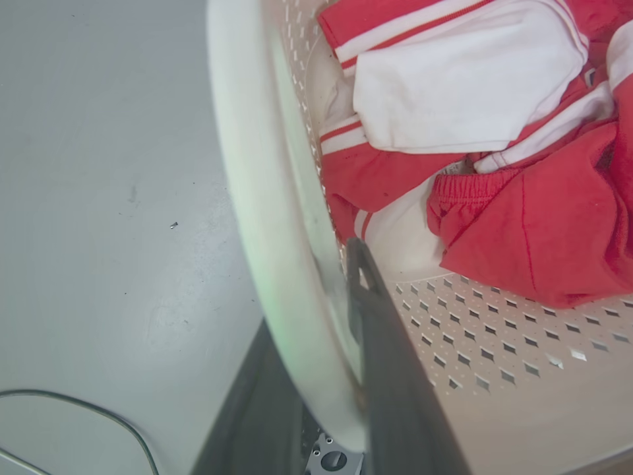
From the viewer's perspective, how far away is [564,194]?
198 mm

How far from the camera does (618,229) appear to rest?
0.193 metres

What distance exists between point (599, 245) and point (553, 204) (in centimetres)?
3.9

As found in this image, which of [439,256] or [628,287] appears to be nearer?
[628,287]

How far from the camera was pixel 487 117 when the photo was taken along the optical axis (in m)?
0.208

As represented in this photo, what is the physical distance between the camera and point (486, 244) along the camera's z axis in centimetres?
23.2

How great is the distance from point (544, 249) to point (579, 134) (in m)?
0.084

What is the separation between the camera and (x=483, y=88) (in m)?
0.204

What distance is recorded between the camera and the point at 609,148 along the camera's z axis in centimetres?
19.6

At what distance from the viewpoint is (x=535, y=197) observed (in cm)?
20.5

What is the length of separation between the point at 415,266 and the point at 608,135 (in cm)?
16.6

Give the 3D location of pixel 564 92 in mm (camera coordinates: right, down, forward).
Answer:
(176, -103, 209)

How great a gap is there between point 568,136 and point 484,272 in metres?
0.114

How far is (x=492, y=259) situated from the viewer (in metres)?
0.233

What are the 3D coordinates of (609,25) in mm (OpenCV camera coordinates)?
(208, -151, 199)

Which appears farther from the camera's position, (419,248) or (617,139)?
(419,248)

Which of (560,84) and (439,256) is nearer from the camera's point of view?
(560,84)

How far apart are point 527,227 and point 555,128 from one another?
0.242ft

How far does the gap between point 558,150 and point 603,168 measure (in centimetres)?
3.3

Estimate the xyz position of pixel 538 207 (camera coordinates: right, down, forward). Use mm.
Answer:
(150, -20, 205)

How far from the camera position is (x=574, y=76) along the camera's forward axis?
0.200 meters
